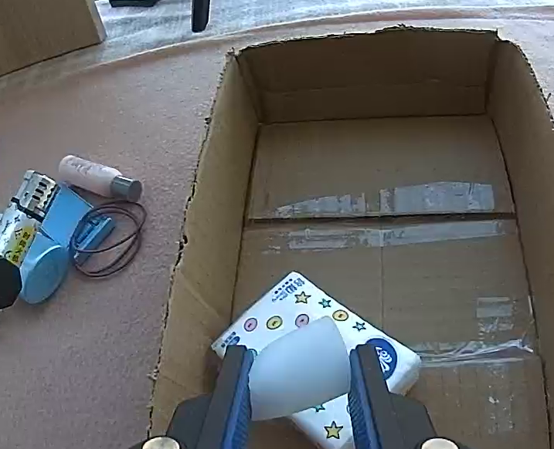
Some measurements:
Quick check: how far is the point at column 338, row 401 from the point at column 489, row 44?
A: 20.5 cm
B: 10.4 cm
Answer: A
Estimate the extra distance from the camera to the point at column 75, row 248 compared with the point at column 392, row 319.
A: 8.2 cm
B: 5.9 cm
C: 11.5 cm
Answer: B
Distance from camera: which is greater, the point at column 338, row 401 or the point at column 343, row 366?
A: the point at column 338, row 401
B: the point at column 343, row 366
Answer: A
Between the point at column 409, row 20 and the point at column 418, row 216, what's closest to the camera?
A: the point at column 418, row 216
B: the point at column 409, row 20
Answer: A
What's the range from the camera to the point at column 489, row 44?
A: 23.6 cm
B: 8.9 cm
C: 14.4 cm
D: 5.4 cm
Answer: A
